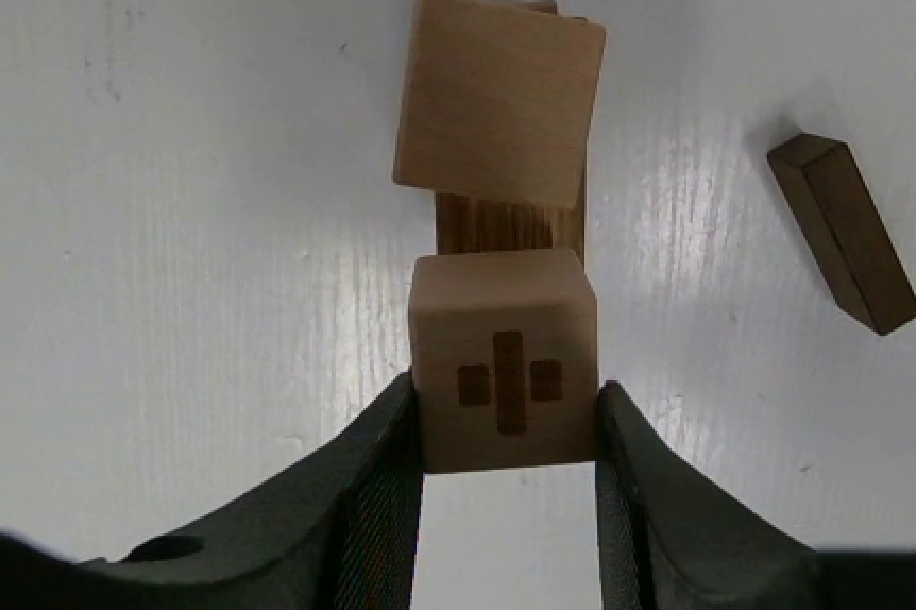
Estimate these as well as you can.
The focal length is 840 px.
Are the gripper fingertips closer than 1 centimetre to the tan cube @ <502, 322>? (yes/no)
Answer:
no
